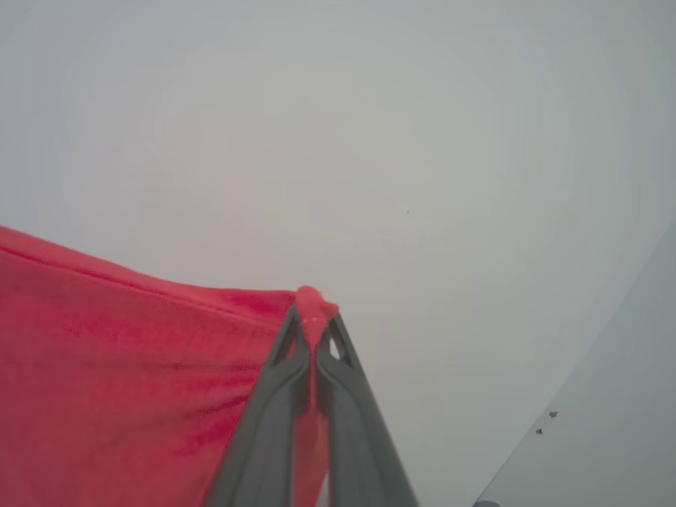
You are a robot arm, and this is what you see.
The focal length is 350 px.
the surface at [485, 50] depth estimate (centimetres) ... 33.6
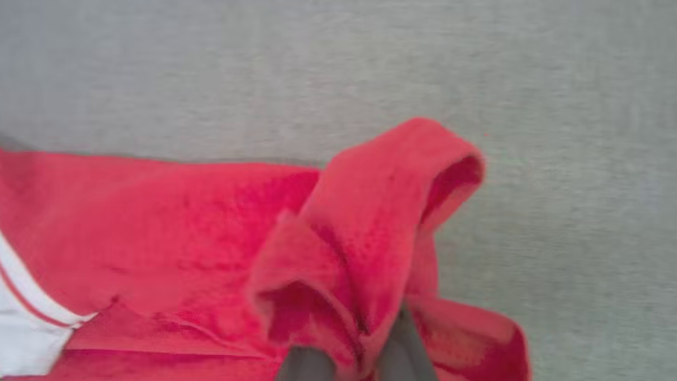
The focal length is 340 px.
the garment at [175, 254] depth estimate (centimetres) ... 17.6
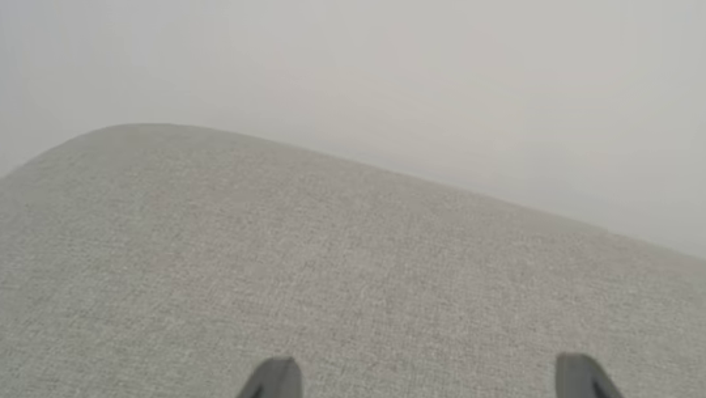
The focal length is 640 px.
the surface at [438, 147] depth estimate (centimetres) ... 63.9
